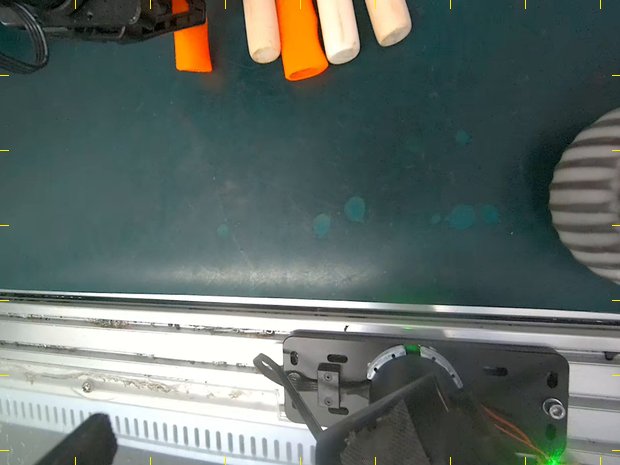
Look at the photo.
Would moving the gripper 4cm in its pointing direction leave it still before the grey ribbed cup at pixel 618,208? yes
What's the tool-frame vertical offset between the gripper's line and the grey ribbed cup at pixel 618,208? up: 2.8cm
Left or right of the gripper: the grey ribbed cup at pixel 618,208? right
